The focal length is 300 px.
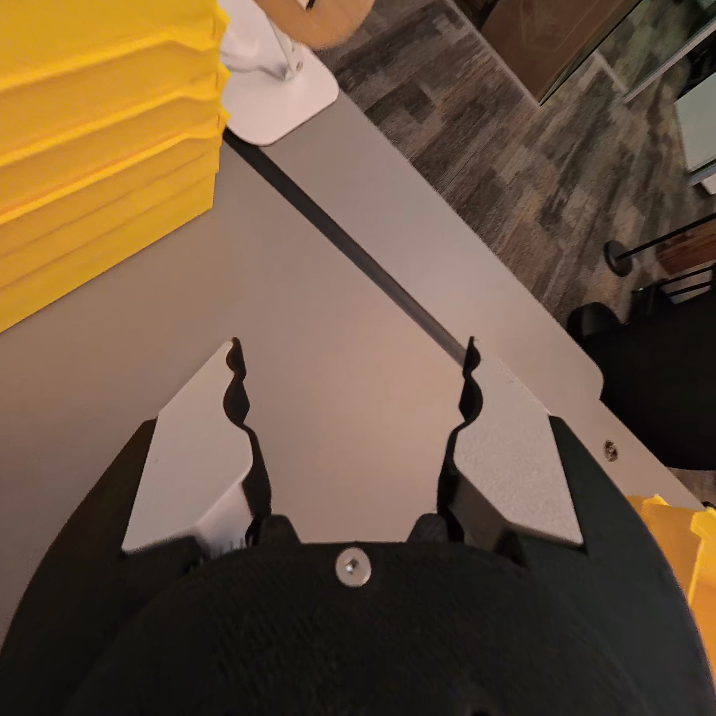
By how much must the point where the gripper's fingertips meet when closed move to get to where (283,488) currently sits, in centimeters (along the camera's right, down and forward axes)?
(-6.3, 12.7, 10.9)

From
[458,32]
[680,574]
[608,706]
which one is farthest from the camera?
[458,32]

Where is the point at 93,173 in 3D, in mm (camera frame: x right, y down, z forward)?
(-144, -100, 163)

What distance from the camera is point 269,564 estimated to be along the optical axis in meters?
0.051

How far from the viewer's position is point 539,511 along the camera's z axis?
6.2 centimetres

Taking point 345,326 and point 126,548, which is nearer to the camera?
point 126,548

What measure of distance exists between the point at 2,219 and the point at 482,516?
235mm

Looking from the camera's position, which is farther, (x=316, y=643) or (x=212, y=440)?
(x=212, y=440)

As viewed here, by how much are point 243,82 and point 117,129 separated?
0.809 ft

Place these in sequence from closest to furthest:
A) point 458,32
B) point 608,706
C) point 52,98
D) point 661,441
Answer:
point 608,706, point 52,98, point 661,441, point 458,32

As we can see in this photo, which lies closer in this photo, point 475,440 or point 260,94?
point 475,440

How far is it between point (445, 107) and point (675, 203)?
2.310 m

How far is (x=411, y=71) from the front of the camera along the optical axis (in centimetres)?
156.3

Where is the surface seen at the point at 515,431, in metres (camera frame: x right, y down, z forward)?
(0.042, 0.020, 0.080)

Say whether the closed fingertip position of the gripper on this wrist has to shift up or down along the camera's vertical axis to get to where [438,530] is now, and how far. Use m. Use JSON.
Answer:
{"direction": "down", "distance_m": 0.047}

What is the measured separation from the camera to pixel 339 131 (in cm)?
36.7

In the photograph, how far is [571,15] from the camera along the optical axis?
161.6 cm

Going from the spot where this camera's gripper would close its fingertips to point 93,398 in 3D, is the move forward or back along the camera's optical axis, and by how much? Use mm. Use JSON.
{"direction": "forward", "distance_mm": 71}

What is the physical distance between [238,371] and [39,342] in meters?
0.210

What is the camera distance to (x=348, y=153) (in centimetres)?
36.5

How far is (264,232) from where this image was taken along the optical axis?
0.303 m

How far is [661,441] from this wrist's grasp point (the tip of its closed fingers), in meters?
0.871

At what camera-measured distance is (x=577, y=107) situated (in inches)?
85.88

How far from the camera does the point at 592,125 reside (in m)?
2.213

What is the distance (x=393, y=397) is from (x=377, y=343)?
61mm

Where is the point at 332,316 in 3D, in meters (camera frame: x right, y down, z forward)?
(-0.027, -0.044, 0.314)

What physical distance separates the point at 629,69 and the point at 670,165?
0.986 meters
